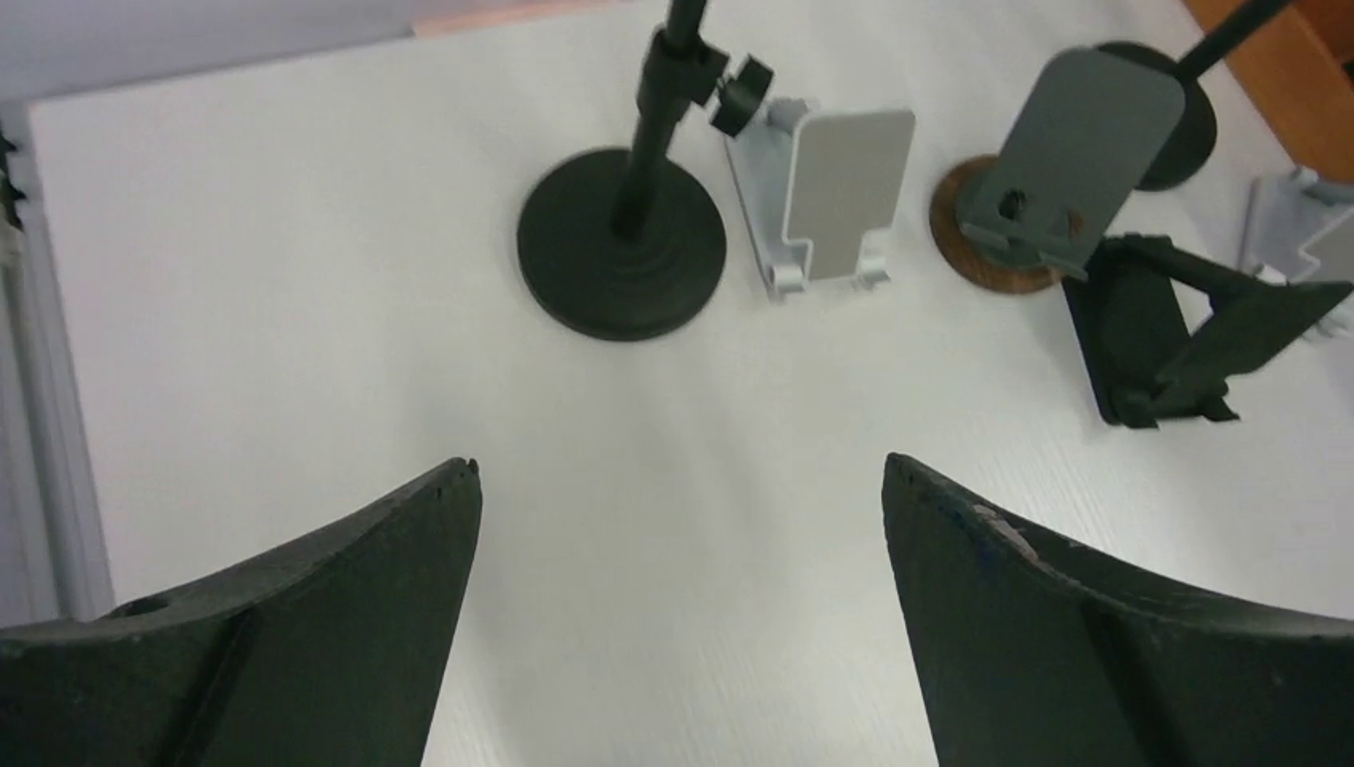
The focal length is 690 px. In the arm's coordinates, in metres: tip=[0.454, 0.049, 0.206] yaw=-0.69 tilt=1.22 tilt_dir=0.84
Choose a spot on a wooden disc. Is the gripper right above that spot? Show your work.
Wooden disc: at (1003, 280)
Where the gripper would land: (633, 556)
Error right in the image: about 0.211 m
Error up in the image: about 0.157 m
Image right, in the arm's axes = (cos(yaw), sin(yaw)) = (cos(-0.69), sin(-0.69)) = (0.771, -0.637)
Image up, in the arm's axes = (-sin(yaw), cos(yaw)) = (0.637, 0.771)
Move = error right * image right + error up * image up = 0.211 * (0.771, -0.637) + 0.157 * (0.637, 0.771) = (0.263, -0.013) m
Goal = tip + move = (0.454, 0.049) + (0.263, -0.013) = (0.717, 0.036) m
Distance to move = sqrt(0.263^2 + (-0.013)^2) = 0.263 m
Lined up (within 0.02 m)? 0.263 >= 0.02, so no
